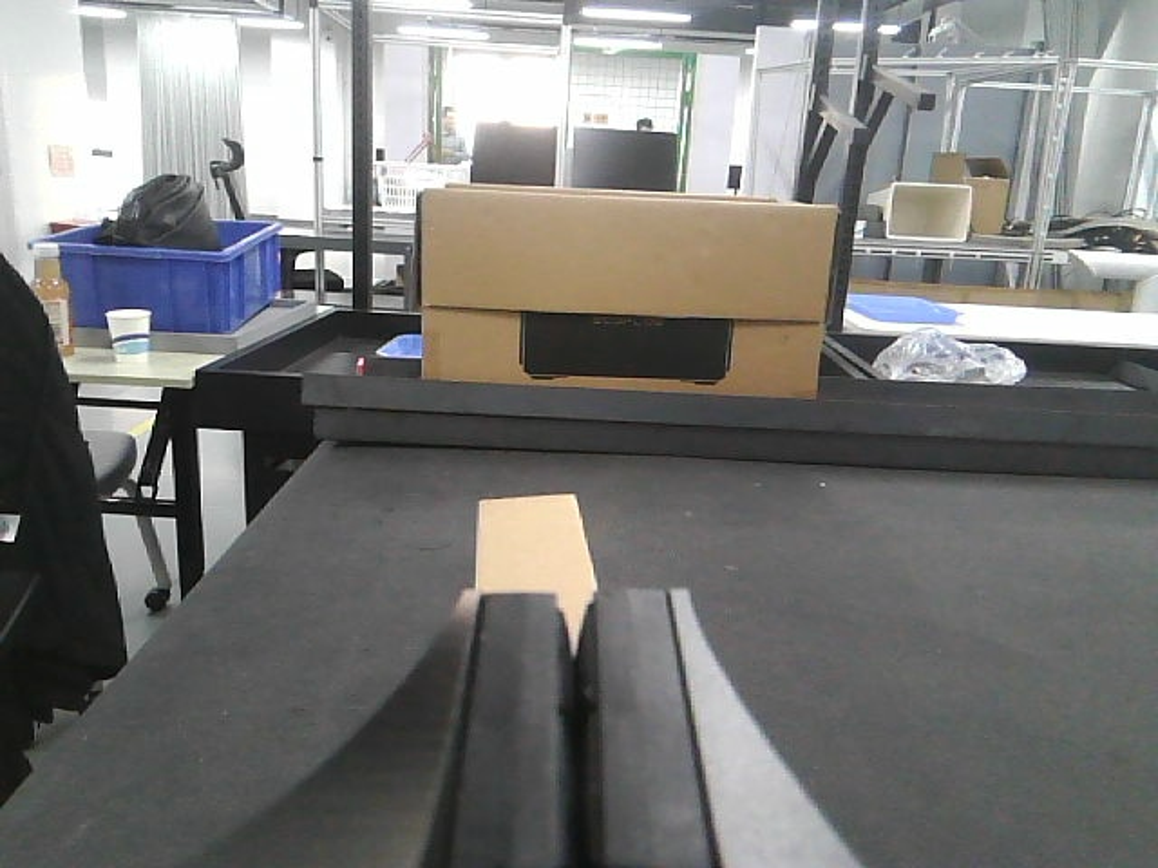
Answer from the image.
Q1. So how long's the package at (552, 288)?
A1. 46 cm

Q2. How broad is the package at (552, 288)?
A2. 22 cm

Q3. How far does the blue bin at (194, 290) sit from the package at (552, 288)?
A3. 92 cm

